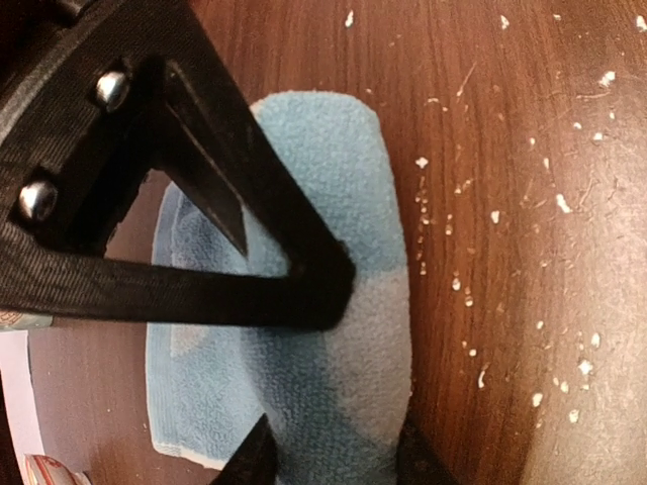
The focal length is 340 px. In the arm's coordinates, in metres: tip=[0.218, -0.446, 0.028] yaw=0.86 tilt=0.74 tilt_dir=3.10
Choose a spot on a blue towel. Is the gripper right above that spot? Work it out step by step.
Blue towel: at (334, 389)
Going straight down, the gripper lands at: (358, 414)
Gap right in the image ≈ 0.012 m, after correcting for the viewing angle (in raw pixels, the point is left of the landing spot)
Gap up in the image ≈ 0.020 m
Image right, in the arm's axes = (cos(yaw), sin(yaw)) = (cos(0.86), sin(0.86)) = (0.652, 0.758)
Image up, in the arm's axes = (-sin(yaw), cos(yaw)) = (-0.758, 0.652)
Move = gap right × image right + gap up × image up = 0.012 × (0.652, 0.758) + 0.020 × (-0.758, 0.652) = (-0.007, 0.022) m
Target = tip + move = (0.218, -0.446) + (-0.007, 0.022) = (0.211, -0.424) m
Distance to move = √((-0.007)² + 0.022²) = 0.023 m
Lined up (within 0.02 m)? 0.023 ≥ 0.02, so no
